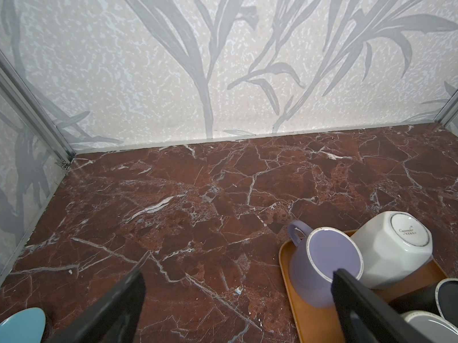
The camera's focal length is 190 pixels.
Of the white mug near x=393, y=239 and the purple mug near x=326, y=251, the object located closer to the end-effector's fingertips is the purple mug.
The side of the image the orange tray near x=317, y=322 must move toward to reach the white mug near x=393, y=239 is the right.
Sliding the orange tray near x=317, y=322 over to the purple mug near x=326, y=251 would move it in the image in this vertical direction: up.
